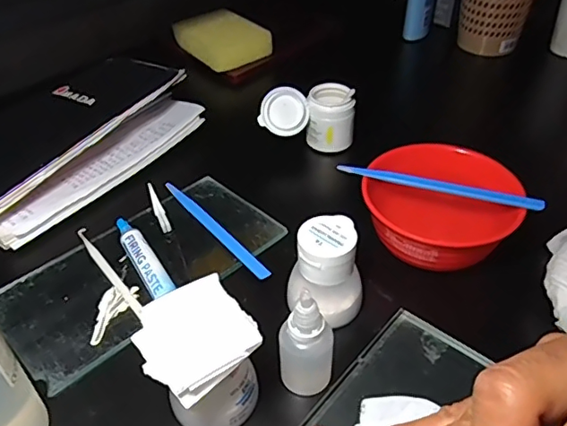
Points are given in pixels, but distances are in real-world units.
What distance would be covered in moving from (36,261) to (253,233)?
0.163m

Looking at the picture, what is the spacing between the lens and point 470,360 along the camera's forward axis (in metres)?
0.327

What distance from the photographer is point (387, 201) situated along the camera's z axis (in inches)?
15.97

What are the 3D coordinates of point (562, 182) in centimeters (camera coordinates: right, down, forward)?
(35.8, -3.9, 68.4)

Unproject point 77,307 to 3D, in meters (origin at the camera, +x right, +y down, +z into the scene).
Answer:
(-0.140, 0.064, 0.363)

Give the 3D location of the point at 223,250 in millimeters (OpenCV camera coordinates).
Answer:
(-45, 28, 402)

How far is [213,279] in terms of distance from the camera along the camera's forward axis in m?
0.296

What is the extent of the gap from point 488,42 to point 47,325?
1.843 ft

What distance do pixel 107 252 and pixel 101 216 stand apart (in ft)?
0.129

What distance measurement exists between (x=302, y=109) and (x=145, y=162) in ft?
0.485

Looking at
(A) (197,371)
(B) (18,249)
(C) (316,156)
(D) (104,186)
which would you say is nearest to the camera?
(A) (197,371)

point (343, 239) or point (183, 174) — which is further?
point (183, 174)

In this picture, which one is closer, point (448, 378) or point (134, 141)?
point (448, 378)

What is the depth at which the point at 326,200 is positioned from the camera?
516 mm

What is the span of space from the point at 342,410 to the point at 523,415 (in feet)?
0.512

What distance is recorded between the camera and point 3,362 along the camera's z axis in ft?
0.840

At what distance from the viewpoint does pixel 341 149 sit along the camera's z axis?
499mm

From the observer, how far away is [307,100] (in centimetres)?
48.0

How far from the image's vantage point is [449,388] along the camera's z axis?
300 mm

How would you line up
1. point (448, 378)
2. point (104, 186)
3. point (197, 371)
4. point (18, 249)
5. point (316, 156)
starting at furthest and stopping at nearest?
point (316, 156), point (104, 186), point (18, 249), point (448, 378), point (197, 371)

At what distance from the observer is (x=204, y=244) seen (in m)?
0.409

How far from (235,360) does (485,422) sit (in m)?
0.128
